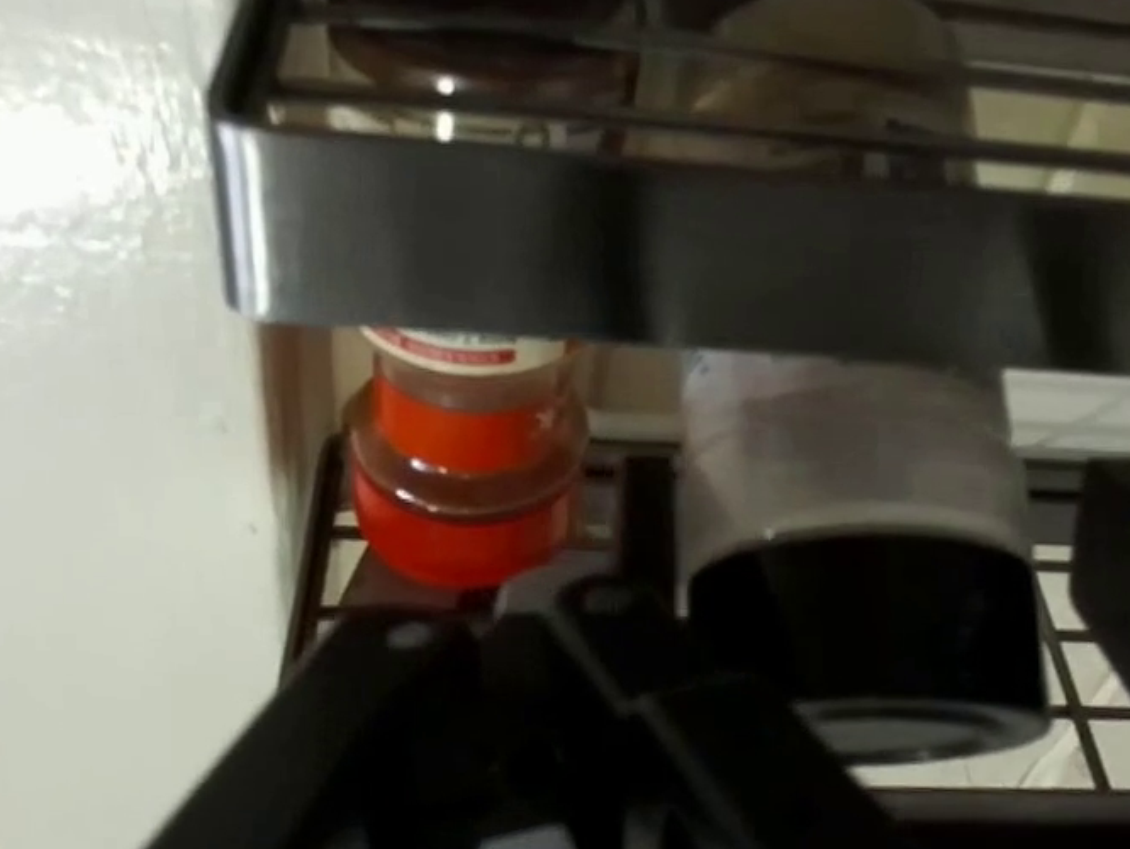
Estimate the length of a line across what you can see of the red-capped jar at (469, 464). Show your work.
Actual span: about 4.1 cm
Opposite edges: (351, 456), (581, 473)
Span in pixels = sqrt((581 - 351)^2 + (473 - 456)^2) = 231 px
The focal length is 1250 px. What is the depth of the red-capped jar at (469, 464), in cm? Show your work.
Depth = focal length * actual span / span in pixels = 1250 * 4.1 / 231 = 22.2 cm
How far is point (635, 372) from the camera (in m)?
0.26
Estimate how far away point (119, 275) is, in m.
0.21
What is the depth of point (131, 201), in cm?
19.9
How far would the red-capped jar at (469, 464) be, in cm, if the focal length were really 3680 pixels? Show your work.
Depth = focal length * actual span / span in pixels = 3680 * 4.1 / 231 = 65.3 cm
